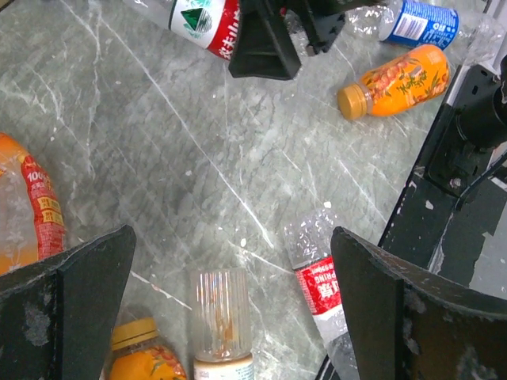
Operator: left or right to line up w/ the orange bottle seen at (408, 81)?
Robot: right
Operator: How far forward, along the gripper's axis, is the orange bottle seen at (408, 81) from the tips of the jaws? Measure in m. Round it.
Robot: 0.25 metres
